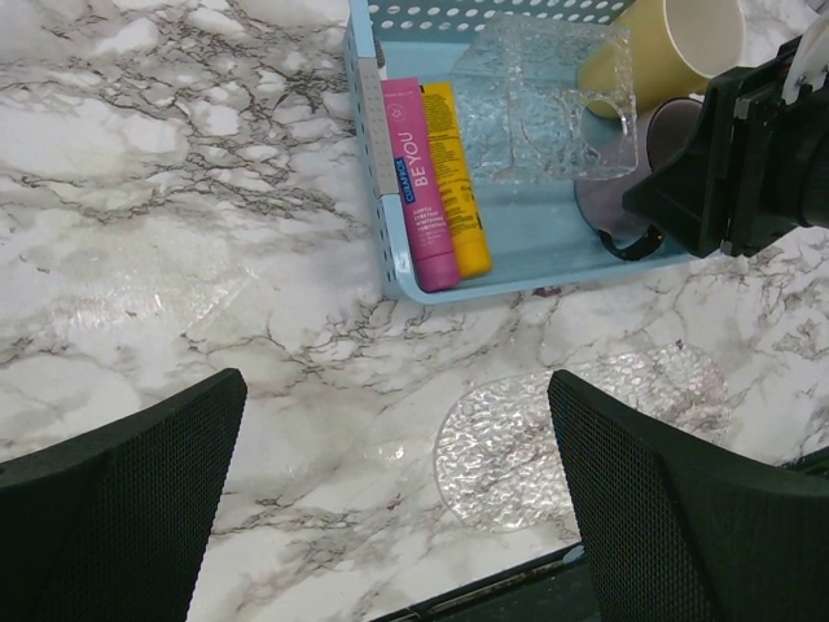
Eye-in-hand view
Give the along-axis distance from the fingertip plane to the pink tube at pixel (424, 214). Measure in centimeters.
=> 19.3 cm from the fingertips.
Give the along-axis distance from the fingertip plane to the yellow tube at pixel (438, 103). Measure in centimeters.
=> 28.5 cm from the fingertips.
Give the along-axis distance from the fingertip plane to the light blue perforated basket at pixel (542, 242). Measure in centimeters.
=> 23.1 cm from the fingertips.
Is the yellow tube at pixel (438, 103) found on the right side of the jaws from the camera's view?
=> Yes
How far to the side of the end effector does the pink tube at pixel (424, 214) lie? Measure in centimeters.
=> 1.1 cm to the right.
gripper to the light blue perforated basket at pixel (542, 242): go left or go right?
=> My answer: right.
